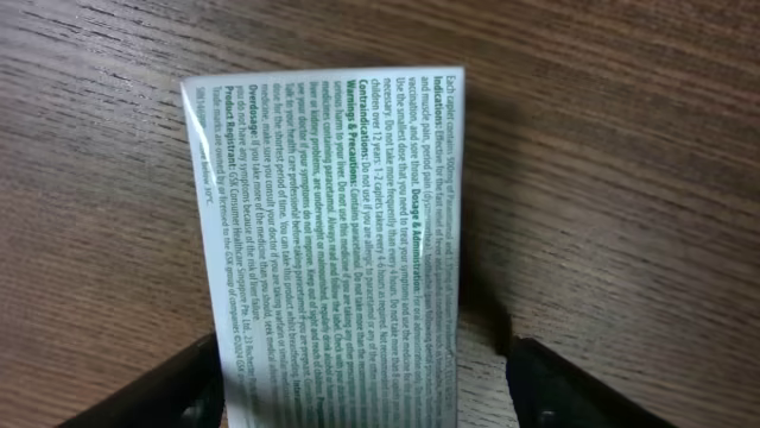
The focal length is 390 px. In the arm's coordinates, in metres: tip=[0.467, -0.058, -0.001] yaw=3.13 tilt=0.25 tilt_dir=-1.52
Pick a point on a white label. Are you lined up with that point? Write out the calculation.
White label: at (325, 146)
Where the gripper would land: (375, 354)
Error right in the picture ≈ -0.009 m
Error up in the picture ≈ 0.051 m
Picture right, in the arm's axes = (cos(yaw), sin(yaw)) = (cos(3.13), sin(3.13)) = (-1.000, 0.012)
Picture up, in the arm's axes = (-sin(yaw), cos(yaw)) = (-0.012, -1.000)
Move = error right × picture right + error up × picture up = -0.009 × (-1.000, 0.012) + 0.051 × (-0.012, -1.000) = (0.008, -0.051) m
New position = tip + move = (0.467, -0.058) + (0.008, -0.051) = (0.475, -0.109) m
Length of the move = √(0.008² + (-0.051)²) = 0.052 m
Lined up (within 0.02 m)? 0.052 ≥ 0.02, so no
